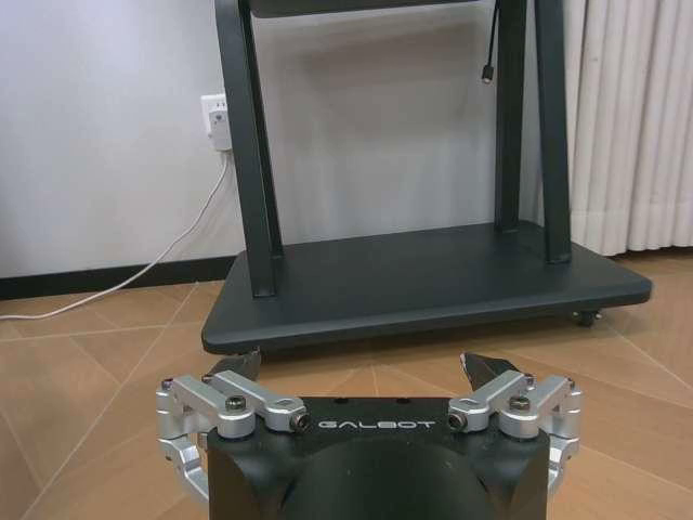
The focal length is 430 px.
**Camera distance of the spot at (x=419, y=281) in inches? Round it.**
29

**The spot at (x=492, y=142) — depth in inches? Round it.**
38

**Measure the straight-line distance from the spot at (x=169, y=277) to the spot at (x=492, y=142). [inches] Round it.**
33

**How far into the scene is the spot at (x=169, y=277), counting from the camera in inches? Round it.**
42

